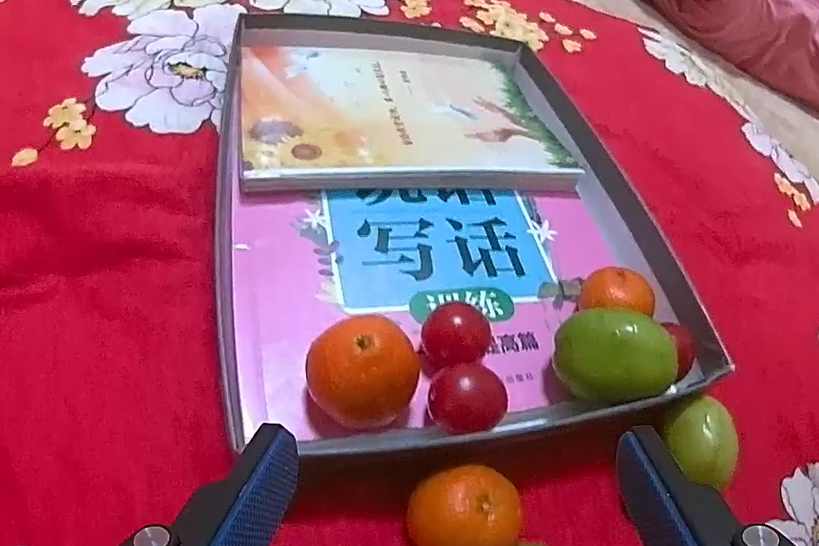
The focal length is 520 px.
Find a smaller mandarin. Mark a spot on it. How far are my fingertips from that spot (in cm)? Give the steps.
Where the fingertips would meet: pixel (461, 431), depth ≈ 13.1 cm
Smaller mandarin: pixel (614, 292), depth ≈ 23.8 cm
Ahead = object depth - fingertip depth = 23.8 - 13.1 = 10.7 cm
Right of the fingertips ≈ 7.1 cm
Down from the fingertips ≈ -3.6 cm
Total distance = sqrt(ahead^2 + right^2 + down^2) = sqrt(10.7^2 + 7.1^2 + (-3.6)^2) = 13.3 cm
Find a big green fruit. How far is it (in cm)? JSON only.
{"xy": [614, 353], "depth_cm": 20.2}
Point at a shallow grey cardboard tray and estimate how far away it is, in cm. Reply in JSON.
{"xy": [651, 232], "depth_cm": 28.1}
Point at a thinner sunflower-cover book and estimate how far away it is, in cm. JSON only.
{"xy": [387, 112], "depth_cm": 30.0}
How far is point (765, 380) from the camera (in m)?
0.271
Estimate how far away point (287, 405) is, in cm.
18.7
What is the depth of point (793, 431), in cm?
25.5
